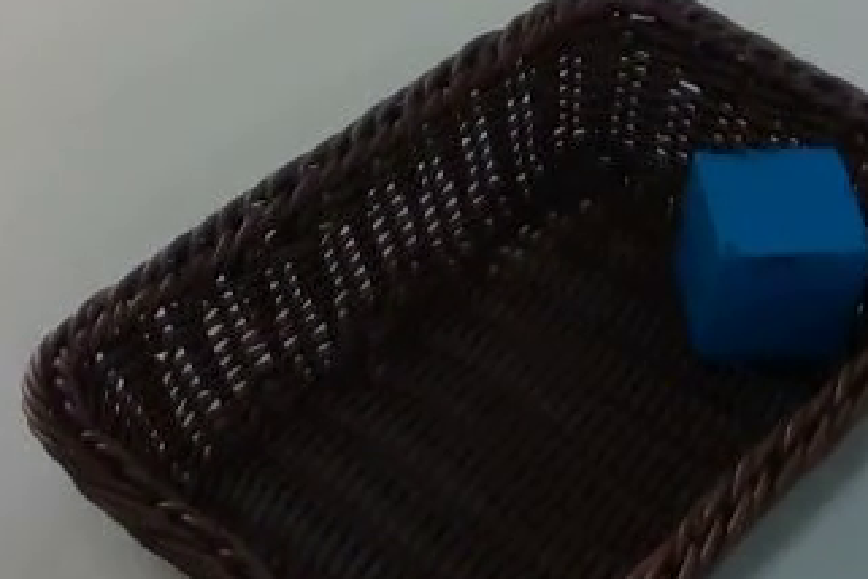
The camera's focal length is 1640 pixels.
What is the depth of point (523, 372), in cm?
55.6
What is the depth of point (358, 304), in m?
0.556
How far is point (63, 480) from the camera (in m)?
0.532
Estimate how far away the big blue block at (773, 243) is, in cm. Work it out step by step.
Real size ≈ 6.9 cm
Edge pixels: (773, 150), (773, 358)
Apparent size = 358 - 150 = 208 px
Distance from the camera = focal length × real size / apparent size = 1640 × 6.9 / 208 = 54.4 cm
